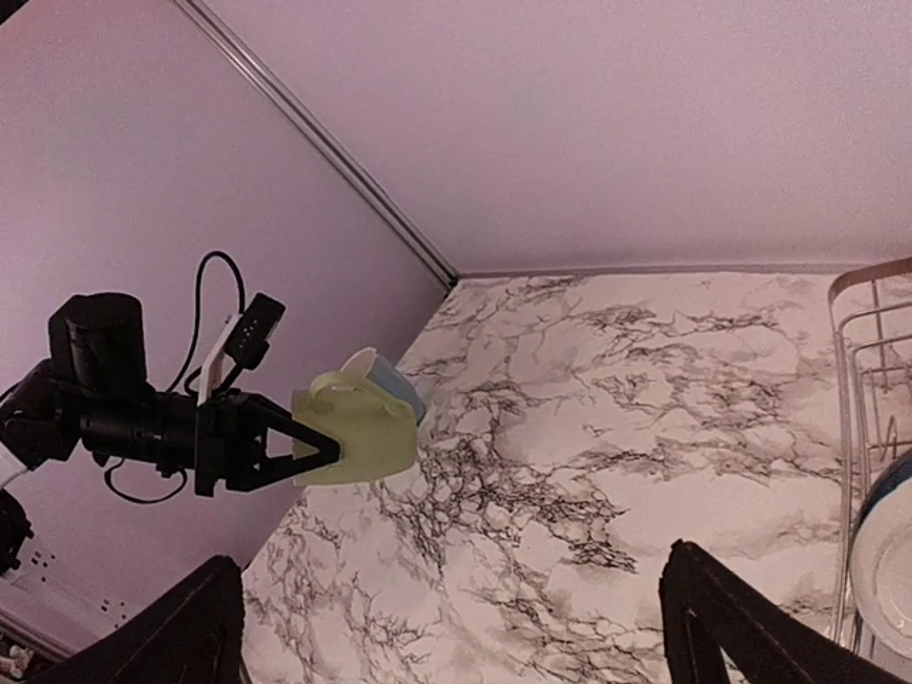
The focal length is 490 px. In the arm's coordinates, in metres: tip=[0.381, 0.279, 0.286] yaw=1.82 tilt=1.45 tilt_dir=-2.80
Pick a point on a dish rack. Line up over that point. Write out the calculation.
Dish rack: pixel (869, 298)
Where the gripper would land: below the image
Error right in the image: about 0.260 m
Error up in the image: about 0.233 m
Image right, in the arm's axes = (cos(yaw), sin(yaw)) = (cos(1.82), sin(1.82)) = (-0.247, 0.969)
Image up, in the arm's axes = (-sin(yaw), cos(yaw)) = (-0.969, -0.247)
Move = error right * image right + error up * image up = 0.260 * (-0.247, 0.969) + 0.233 * (-0.969, -0.247) = (-0.290, 0.194) m
New position = tip + move = (0.381, 0.279) + (-0.290, 0.194) = (0.091, 0.473) m
Length of the move = sqrt((-0.290)^2 + 0.194^2) = 0.349 m
Lined up already (within 0.02 m)? 0.349 >= 0.02, so no
